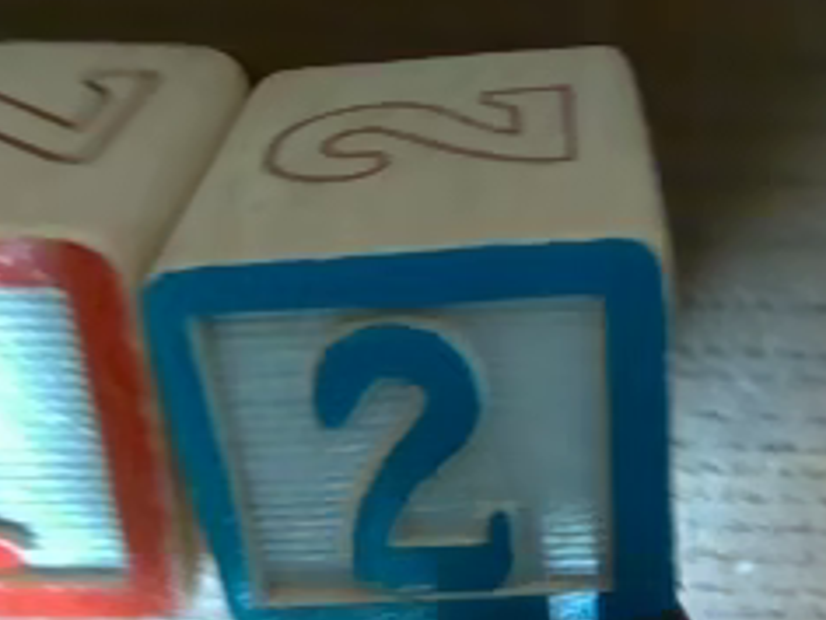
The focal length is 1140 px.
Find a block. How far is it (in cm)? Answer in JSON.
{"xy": [404, 299], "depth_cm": 6.4}
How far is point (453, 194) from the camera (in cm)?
6.9
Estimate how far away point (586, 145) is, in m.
0.073
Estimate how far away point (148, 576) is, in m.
0.073
